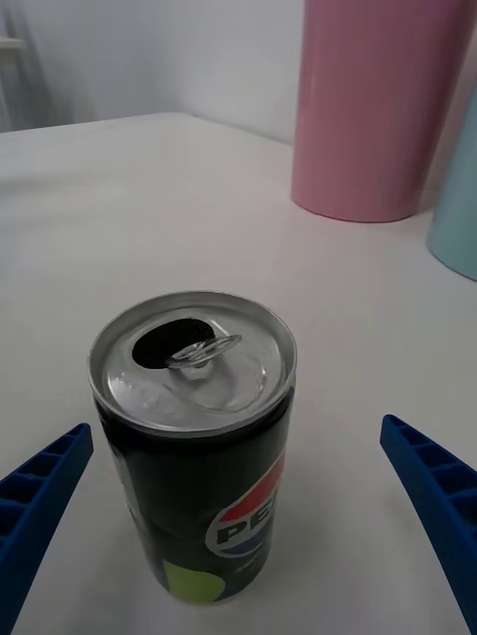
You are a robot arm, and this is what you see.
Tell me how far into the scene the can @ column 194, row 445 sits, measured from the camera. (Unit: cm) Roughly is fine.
8 cm.
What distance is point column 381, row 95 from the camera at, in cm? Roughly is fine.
34 cm.
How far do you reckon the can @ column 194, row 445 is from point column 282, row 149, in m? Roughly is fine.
0.67 m.
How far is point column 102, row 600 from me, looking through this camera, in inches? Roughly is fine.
6 in.
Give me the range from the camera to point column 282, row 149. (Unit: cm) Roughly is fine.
66 cm.
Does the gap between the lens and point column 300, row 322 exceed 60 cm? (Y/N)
N.
